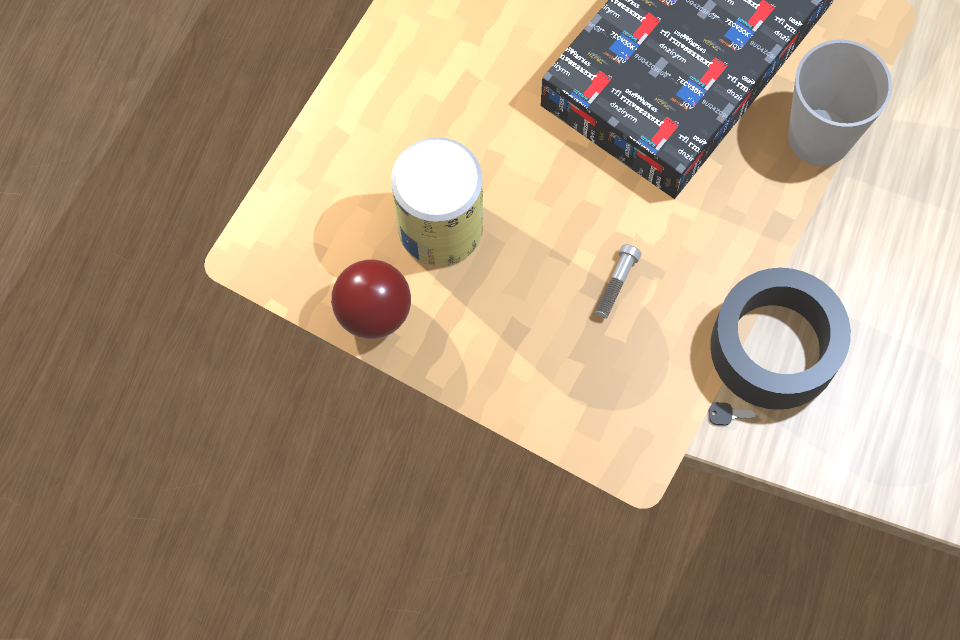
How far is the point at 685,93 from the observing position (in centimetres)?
141.0

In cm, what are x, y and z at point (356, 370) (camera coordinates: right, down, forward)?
(-15.9, 6.5, 211.5)

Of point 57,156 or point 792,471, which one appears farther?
point 57,156

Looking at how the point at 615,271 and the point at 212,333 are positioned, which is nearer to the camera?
the point at 615,271

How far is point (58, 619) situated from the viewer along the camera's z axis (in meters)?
2.02

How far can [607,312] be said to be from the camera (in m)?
1.39

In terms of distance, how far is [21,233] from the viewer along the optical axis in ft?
7.15

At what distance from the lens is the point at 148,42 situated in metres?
2.27

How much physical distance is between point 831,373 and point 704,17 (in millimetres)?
334

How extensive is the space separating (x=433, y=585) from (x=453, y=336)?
70.0cm

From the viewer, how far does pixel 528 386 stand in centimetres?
138.6

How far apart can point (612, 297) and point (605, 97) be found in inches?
6.76

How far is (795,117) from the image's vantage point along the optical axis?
139.4 cm

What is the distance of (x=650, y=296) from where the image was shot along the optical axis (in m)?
1.41

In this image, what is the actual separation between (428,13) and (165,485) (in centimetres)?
82.6

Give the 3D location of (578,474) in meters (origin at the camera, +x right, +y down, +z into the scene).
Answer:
(0.081, 0.128, 1.362)

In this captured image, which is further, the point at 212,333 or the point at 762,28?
the point at 212,333
